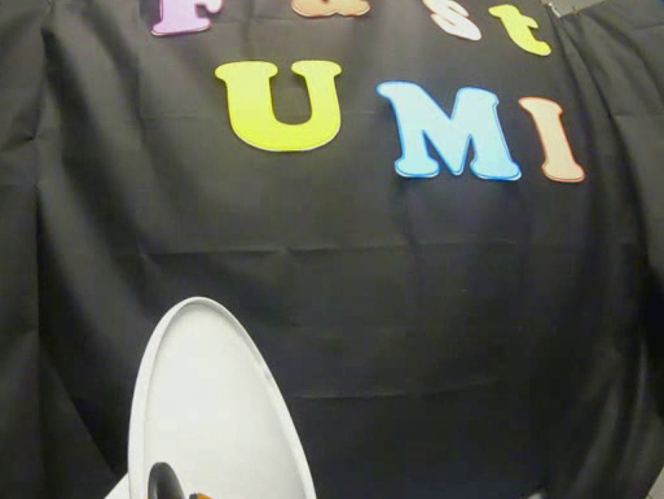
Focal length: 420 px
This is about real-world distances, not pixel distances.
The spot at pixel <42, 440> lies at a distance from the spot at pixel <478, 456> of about 1.227 meters.
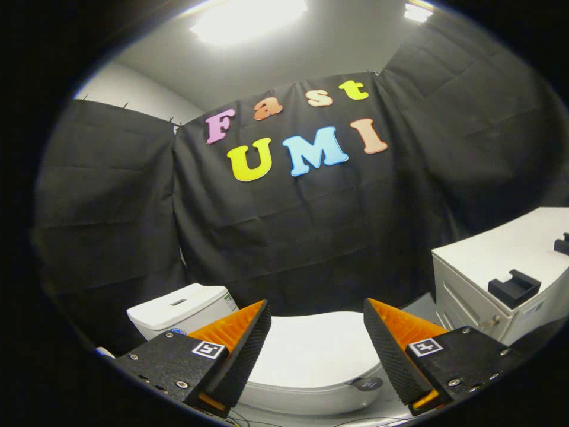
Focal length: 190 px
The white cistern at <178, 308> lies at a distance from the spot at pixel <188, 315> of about 0.050 meters.
